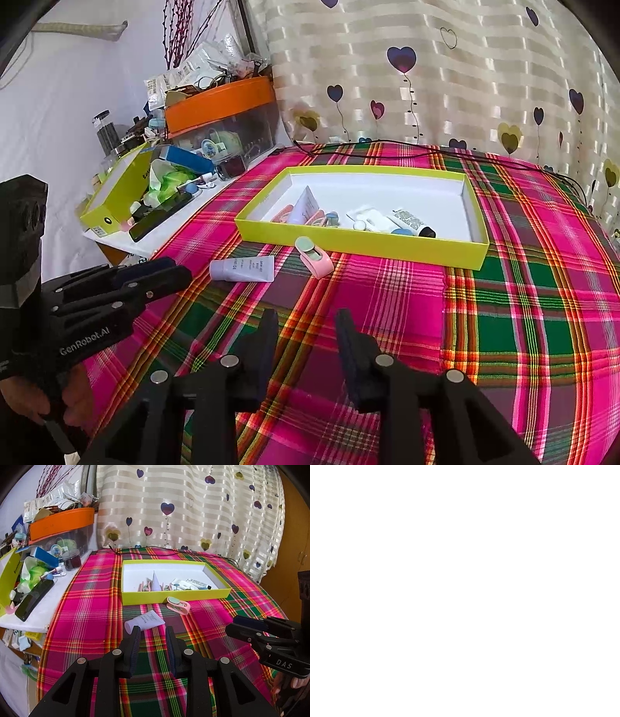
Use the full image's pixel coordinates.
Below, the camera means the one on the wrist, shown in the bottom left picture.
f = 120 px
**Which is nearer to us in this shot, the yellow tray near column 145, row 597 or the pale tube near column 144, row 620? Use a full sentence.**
In the comparison between the yellow tray near column 145, row 597 and the pale tube near column 144, row 620, the closer to the camera is the pale tube.

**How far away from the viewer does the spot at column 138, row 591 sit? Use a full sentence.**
In this image, the depth of the spot at column 138, row 591 is roughly 27.9 centimeters.

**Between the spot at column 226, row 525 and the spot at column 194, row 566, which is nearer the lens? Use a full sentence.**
Looking at the spot at column 194, row 566 and the spot at column 226, row 525, the camera sits closer to the spot at column 194, row 566.

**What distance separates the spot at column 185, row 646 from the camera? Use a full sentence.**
The camera's distance to the spot at column 185, row 646 comes out to 8.8 centimeters.

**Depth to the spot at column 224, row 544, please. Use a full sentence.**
Along the camera's viewing axis, the spot at column 224, row 544 is 63.8 centimeters out.

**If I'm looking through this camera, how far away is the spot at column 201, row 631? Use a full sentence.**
In this image, the depth of the spot at column 201, row 631 is roughly 20.9 centimeters.

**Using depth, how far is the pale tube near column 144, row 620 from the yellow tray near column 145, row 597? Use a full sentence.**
The distance of the pale tube near column 144, row 620 from the yellow tray near column 145, row 597 is about 5.7 centimeters.

